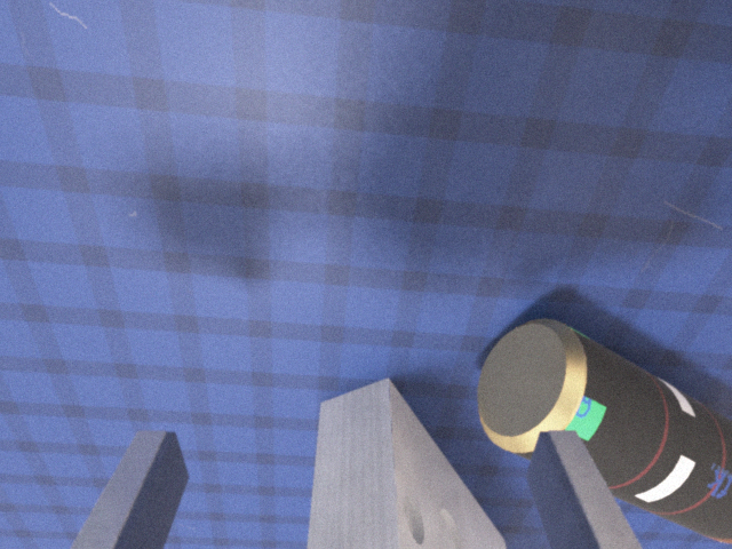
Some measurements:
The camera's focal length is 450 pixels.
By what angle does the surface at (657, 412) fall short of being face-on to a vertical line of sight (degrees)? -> 58
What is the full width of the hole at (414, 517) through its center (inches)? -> 0.7
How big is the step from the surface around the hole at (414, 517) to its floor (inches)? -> 0.2
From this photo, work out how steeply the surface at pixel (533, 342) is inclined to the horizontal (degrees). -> 90
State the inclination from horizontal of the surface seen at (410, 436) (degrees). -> 90
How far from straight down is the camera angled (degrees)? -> 34
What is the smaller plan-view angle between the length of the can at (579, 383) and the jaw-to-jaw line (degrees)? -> 32
